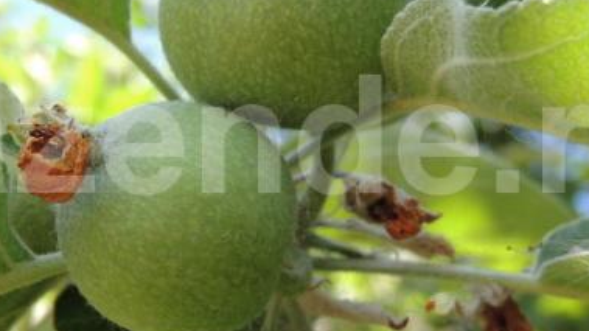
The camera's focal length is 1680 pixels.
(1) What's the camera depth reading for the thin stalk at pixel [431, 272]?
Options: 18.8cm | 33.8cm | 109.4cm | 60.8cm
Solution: 18.8cm
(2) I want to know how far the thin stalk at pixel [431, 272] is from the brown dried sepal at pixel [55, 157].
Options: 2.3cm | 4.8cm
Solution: 4.8cm
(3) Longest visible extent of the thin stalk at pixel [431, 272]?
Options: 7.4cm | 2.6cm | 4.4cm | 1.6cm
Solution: 2.6cm
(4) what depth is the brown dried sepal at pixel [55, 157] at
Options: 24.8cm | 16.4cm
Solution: 16.4cm
